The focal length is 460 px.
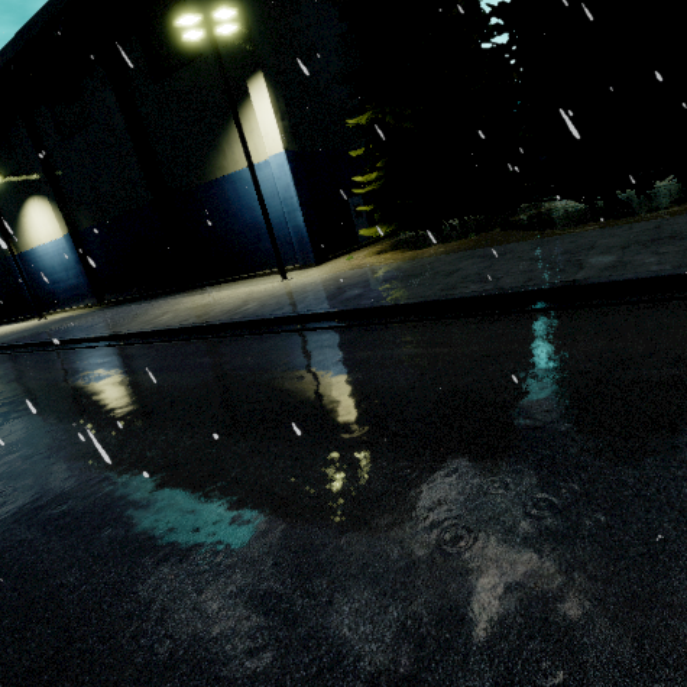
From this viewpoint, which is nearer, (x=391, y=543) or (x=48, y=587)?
(x=391, y=543)

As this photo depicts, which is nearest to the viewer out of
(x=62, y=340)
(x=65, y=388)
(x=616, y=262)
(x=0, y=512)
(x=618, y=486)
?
(x=618, y=486)

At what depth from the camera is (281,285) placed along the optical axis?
16829 millimetres

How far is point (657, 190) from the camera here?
16445 mm

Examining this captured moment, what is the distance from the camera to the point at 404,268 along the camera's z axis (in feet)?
43.7

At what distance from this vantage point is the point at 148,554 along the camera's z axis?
4037 millimetres

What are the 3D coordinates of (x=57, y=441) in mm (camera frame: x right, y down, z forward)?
(-4421, 1504, 7546)

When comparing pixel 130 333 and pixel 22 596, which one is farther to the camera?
pixel 130 333

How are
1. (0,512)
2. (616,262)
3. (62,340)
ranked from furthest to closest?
(62,340) > (616,262) > (0,512)

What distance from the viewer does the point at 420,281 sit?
10.8 m

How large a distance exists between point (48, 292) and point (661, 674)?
4426 cm

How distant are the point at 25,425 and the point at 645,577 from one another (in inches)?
388

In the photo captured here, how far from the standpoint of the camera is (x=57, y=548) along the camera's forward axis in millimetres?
4534

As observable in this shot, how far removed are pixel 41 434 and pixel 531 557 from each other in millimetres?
8156

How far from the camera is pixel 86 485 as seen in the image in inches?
225

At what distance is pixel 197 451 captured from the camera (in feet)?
18.8

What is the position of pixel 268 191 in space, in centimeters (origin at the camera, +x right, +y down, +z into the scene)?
(-352, -730, 2207)

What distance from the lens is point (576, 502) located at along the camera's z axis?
3.16 metres

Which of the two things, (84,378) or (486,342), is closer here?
(486,342)

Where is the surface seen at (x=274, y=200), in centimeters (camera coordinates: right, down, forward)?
(-324, -689, 2207)

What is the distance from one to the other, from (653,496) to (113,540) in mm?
4430

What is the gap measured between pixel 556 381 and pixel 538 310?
8.57ft

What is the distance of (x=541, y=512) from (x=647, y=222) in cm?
1019
